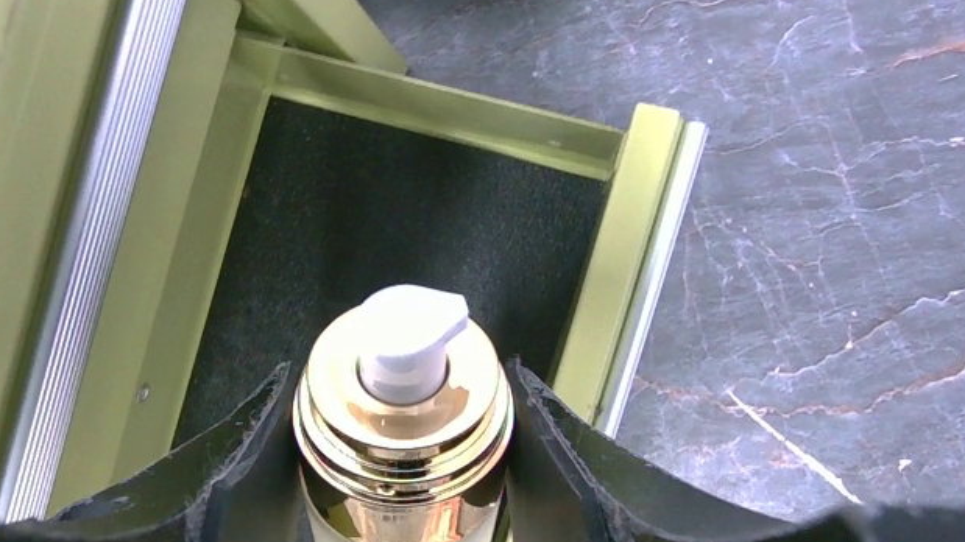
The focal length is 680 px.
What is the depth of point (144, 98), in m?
0.132
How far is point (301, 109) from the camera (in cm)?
24.5
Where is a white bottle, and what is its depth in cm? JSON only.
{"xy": [401, 401], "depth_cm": 11.2}
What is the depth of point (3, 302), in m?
0.111
